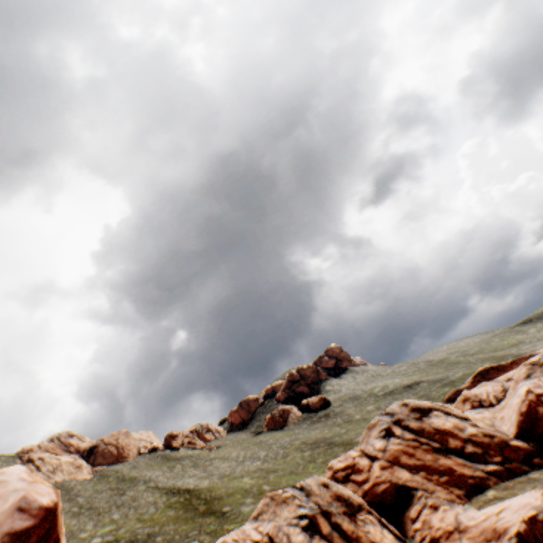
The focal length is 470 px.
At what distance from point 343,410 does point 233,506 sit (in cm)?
3414

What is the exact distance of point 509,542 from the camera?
29700 millimetres

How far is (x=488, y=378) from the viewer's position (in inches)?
2784

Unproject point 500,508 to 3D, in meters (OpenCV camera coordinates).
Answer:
(13.54, 14.09, 33.73)

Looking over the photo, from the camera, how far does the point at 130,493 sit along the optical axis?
67.4 meters

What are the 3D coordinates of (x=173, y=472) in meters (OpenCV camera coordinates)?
(-15.32, 29.18, 73.64)

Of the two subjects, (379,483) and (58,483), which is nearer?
(379,483)

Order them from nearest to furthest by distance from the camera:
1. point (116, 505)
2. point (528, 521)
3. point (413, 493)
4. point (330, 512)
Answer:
point (528, 521) → point (330, 512) → point (413, 493) → point (116, 505)

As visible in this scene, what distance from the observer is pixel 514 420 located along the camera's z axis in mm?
45619

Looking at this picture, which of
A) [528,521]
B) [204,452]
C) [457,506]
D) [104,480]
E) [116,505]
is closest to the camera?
[528,521]

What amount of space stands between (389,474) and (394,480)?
620 millimetres

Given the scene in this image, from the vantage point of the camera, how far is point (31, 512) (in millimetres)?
12106

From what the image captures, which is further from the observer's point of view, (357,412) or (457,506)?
(357,412)

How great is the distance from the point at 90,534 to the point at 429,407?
39.8m

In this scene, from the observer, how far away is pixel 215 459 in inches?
3055

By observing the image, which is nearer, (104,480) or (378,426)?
(378,426)

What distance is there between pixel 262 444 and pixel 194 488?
20420 millimetres

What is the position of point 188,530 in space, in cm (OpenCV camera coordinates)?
(-917, 2605, 5205)

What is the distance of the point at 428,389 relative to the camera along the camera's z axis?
263 ft

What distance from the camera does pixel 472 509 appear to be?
36.9 meters

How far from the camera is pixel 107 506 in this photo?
64.3m

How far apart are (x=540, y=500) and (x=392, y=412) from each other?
19942 millimetres

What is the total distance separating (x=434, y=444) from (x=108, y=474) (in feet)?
182
